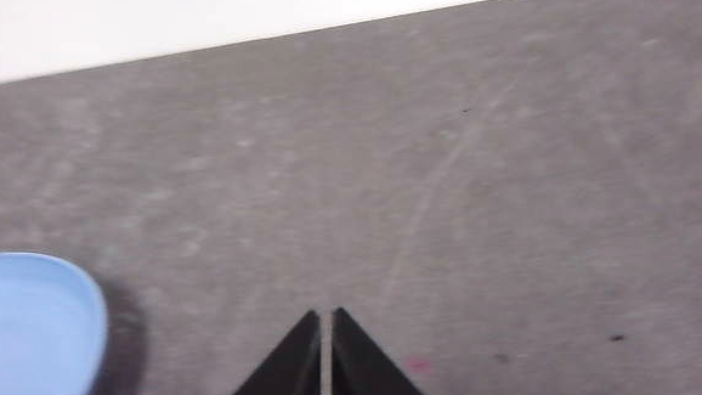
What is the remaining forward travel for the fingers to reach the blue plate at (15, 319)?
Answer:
Approximately 6.5 in.
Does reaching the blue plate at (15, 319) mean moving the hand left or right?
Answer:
left
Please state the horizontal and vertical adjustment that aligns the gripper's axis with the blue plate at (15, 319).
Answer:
Left 6.9 in and down 4.2 in.
